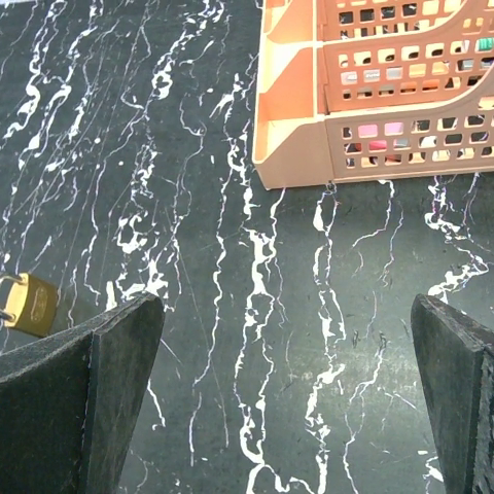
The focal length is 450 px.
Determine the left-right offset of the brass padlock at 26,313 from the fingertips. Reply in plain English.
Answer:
0.230 m left, more or less.
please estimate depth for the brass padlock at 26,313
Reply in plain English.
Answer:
Approximately 0.377 m.
